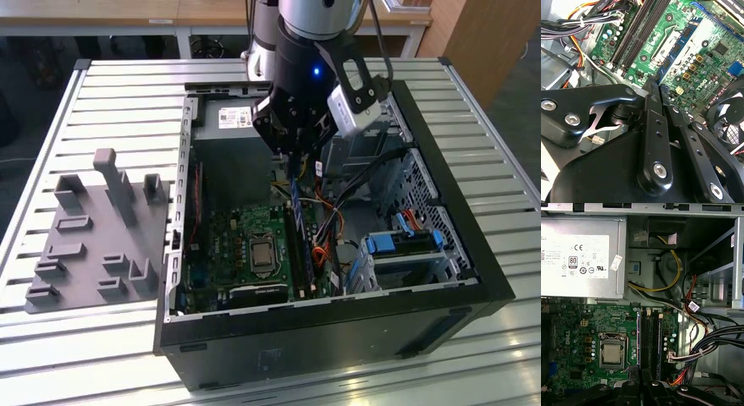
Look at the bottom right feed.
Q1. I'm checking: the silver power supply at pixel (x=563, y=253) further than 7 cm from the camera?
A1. Yep

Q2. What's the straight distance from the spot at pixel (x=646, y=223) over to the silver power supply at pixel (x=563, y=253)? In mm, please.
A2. 98 mm

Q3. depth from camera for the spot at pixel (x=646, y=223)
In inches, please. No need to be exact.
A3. 7 in

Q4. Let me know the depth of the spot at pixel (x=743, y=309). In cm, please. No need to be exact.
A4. 17 cm

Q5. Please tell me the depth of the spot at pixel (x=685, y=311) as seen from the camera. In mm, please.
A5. 292 mm

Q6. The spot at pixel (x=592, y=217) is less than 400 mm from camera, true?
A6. Yep

